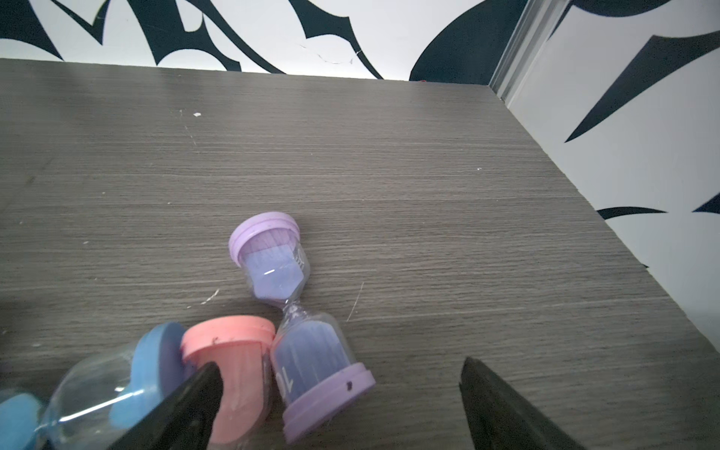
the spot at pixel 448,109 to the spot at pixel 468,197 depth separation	112 mm
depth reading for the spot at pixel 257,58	372 mm
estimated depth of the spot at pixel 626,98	269 mm
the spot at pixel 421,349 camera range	154 mm
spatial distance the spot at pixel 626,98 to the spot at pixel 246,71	474 mm
